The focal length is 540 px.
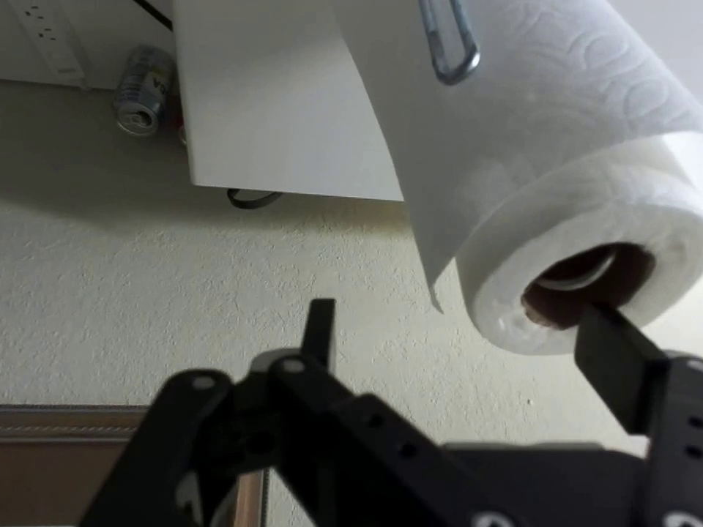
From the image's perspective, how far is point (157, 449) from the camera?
9.2cm

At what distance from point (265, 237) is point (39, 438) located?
31.4cm

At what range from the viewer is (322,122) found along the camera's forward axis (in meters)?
0.471

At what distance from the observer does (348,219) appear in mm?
701

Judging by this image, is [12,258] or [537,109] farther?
[12,258]

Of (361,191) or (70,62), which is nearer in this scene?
(361,191)

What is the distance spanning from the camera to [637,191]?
139 mm

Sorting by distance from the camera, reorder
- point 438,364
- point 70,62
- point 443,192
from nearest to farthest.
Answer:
point 443,192 < point 438,364 < point 70,62

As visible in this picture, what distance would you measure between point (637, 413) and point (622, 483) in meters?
0.051

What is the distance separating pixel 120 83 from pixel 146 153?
0.091m

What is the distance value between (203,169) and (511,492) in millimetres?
467

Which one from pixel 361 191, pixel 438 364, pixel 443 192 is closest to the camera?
pixel 443 192

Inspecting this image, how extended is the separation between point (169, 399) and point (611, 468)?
82 millimetres

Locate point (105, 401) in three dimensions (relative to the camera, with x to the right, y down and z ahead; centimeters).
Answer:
(-23.7, 13.3, 52.0)

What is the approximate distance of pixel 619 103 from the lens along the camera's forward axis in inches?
5.88

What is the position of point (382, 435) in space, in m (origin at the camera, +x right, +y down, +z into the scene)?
(0.005, 0.029, 0.089)

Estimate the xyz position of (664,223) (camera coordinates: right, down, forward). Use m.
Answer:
(0.085, -0.011, 0.145)

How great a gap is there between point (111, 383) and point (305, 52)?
0.365 metres

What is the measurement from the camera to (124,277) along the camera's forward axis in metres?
0.607

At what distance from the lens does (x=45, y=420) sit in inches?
19.34

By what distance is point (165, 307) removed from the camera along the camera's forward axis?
0.589 metres

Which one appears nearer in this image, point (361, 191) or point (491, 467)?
point (491, 467)

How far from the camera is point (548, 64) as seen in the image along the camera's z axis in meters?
0.164
